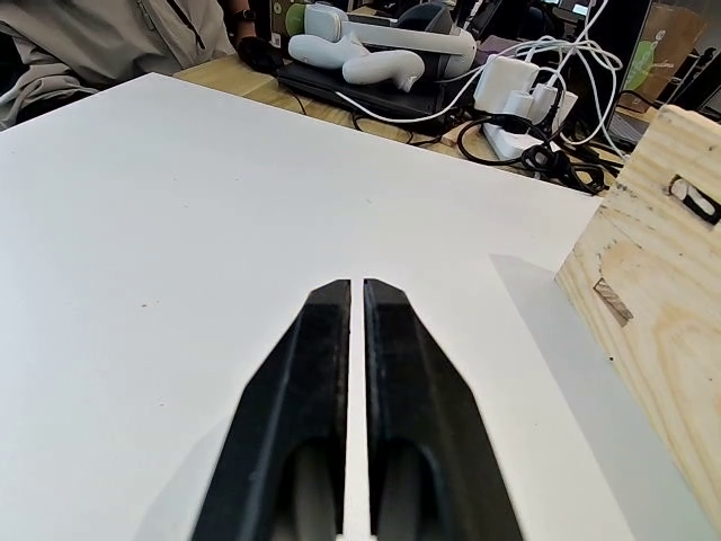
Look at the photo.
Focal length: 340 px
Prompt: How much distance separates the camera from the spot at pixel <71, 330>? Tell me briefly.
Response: 171 millimeters.

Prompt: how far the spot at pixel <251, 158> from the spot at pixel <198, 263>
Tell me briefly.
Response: Estimated: 156 millimeters.

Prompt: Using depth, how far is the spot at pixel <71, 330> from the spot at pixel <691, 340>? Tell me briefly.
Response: Estimated: 319 millimeters.

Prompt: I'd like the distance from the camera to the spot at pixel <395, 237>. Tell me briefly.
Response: Estimated at 292 millimeters.

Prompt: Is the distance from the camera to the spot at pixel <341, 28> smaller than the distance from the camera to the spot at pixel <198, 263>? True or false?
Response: false

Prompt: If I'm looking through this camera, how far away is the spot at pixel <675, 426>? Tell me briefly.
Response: 185 millimeters from the camera.

